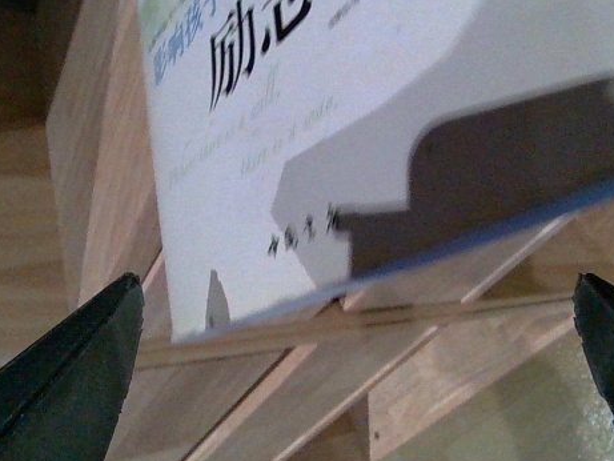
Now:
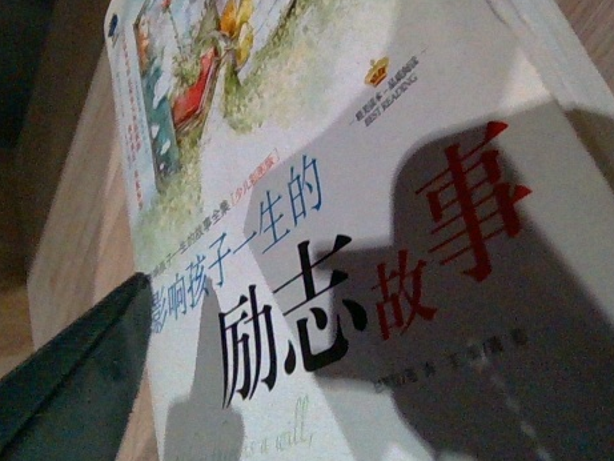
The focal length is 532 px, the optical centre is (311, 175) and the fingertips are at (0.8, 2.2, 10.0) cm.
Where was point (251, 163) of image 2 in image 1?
out of view
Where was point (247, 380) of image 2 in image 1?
[230, 79]
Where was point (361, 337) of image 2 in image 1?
out of view
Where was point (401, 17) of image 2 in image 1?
out of view
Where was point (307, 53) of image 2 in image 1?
out of view
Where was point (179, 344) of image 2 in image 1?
[176, 82]
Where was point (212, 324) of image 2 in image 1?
[204, 50]
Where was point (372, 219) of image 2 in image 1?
out of view
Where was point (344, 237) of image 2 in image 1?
out of view
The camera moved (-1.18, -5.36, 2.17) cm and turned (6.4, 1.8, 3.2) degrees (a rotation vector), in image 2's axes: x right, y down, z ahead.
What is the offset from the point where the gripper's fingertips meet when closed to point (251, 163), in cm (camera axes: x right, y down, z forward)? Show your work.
In image 1: out of view, so can't triangulate
Depth by eye ≈ 12.5 cm
Right of the camera = (x - centre x) · depth / focal length = (251 - 311) · 12.5 / 532 = -1.4 cm
Down from the camera = (y - centre y) · depth / focal length = (163 - 175) · 12.5 / 532 = -0.3 cm
Offset = (right, down, depth) - fingertips = (-1.4, -0.3, 12.5) - (0.8, 2.2, 10.0) = (-2.2, -2.5, 2.5) cm
Between the fingers? no
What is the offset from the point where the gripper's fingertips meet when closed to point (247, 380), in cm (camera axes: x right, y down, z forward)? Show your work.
In image 1: (230, 79)
Lens distortion: small
Without the rotation = (230, 79) rotated by (-6.4, -1.8, -3.2) degrees = (210, 144)
Disparity in y = 144 - 380 = -236 px
Pixels from centre = 144 - 175 = -31 px
Depth = (focal length · move down - pixels from centre · move ahead) / disparity = (532 · (-5.36) - (-31) · 2.17) / (-236) = (-2851.52 - (-67.27)) / (-236) = -2784.25 / (-236) = 11.8 cm
Right of the camera = (x - centre x) · depth / focal length = (247 - 311) · 11.8 / 532 = -1.4 cm
Down from the camera = (y - centre y) · depth / focal length = (380 - 175) · 11.8 / 532 = 4.5 cm
Offset = (right, down, depth) - fingertips = (-1.4, 4.5, 11.8) - (0.8, 2.2, 10.0) = (-2.2, 2.3, 1.8) cm
Between the fingers? no
